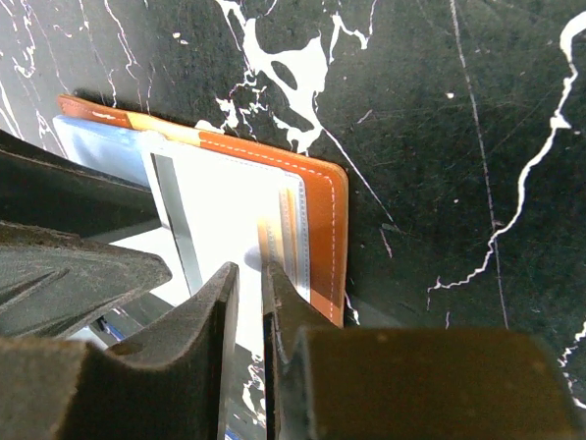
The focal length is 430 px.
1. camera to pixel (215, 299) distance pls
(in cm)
10.5
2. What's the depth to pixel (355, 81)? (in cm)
10.2
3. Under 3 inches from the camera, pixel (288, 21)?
no
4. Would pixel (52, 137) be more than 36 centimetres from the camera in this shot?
no
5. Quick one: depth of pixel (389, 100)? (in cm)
10.0
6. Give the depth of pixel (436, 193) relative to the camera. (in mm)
105
